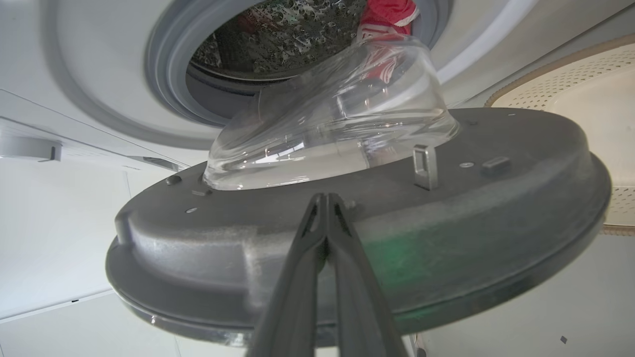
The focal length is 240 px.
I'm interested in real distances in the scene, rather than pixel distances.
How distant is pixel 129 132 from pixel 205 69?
0.120m

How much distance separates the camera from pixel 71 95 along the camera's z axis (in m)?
0.192

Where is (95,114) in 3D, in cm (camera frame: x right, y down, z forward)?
(-21.3, -8.0, 22.4)

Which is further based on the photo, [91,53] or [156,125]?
[156,125]

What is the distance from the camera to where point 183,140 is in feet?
1.101

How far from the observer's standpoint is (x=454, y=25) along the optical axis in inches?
8.95

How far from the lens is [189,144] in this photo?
345mm

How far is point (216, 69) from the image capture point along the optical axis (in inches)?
12.76

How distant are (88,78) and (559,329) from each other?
783 millimetres

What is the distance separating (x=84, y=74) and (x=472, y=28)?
13.83 inches

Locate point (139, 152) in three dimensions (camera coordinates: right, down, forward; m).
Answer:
(-0.249, -0.062, 0.333)

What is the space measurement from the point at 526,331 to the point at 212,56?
798 mm

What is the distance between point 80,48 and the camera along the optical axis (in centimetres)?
15.9

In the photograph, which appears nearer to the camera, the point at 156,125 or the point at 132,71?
the point at 132,71

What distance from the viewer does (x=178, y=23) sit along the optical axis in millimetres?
161

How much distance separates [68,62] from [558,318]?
2.543 feet

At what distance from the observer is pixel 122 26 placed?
15.4cm

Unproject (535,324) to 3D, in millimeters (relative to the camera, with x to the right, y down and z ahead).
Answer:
(462, 270, 490)

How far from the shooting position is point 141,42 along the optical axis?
0.170 meters

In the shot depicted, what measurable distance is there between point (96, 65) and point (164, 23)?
2.77 inches

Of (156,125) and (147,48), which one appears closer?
(147,48)
